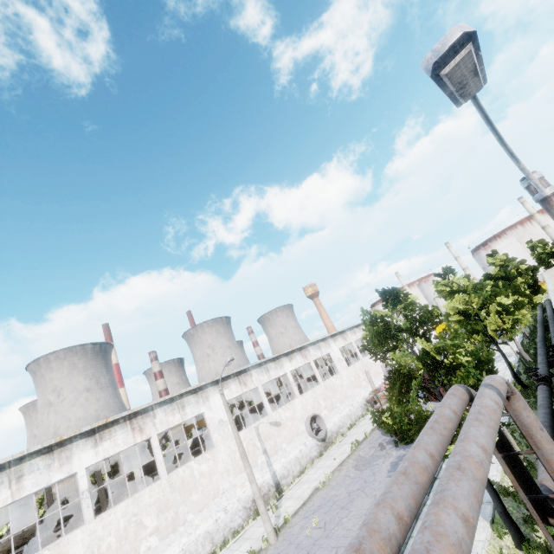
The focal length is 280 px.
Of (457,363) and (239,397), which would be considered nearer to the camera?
(457,363)

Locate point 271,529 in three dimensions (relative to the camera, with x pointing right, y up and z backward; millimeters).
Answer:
(-322, -14433, -15844)

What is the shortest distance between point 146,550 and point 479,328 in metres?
26.4

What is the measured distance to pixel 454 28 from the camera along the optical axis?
2.89m

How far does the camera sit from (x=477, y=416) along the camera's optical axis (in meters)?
6.08

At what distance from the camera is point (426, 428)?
664cm

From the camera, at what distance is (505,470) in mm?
8031

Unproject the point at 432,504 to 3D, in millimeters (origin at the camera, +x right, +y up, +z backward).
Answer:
(2277, -3329, -4059)

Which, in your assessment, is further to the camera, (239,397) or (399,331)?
(239,397)

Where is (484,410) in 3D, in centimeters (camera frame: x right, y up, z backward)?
(472, -305, -631)

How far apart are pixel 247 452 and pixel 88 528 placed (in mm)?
10508

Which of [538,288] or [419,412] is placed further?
[538,288]

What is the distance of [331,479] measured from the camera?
20156 mm

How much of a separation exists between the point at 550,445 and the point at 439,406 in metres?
3.32

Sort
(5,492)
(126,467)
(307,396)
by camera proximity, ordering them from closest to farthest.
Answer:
(5,492)
(307,396)
(126,467)

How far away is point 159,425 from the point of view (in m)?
19.2

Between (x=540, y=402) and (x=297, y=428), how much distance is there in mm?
18188

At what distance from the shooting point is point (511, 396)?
814 centimetres

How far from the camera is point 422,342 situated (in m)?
9.98

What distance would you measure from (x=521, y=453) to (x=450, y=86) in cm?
977

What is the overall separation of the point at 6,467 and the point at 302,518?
16.3m

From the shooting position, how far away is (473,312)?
66.9 ft

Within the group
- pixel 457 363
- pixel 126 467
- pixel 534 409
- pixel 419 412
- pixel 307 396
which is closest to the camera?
pixel 457 363
